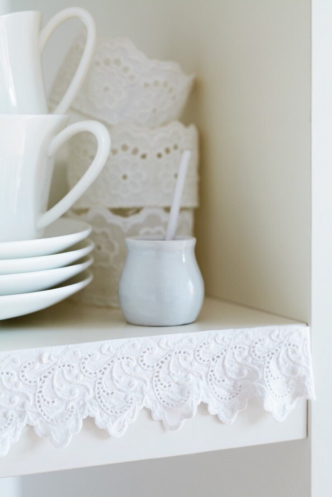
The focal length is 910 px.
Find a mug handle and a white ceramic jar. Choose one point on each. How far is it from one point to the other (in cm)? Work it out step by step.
Mug handle: pixel (87, 174), depth ≈ 63.7 cm
White ceramic jar: pixel (160, 282), depth ≈ 63.3 cm
Offset across the image ≈ 9.1 cm
Depth offset = 63.7 − 63.3 = 0.4 cm
Straight-line distance = √(offset across the image² + depth offset²) = √(9.1² + 0.4²) = 9.1 cm
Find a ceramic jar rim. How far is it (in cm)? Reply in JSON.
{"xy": [159, 242], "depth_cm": 63.7}
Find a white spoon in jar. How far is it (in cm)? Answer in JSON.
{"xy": [177, 195], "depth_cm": 66.2}
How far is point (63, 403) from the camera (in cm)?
57.8
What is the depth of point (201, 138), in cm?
78.1
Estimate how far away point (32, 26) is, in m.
0.644
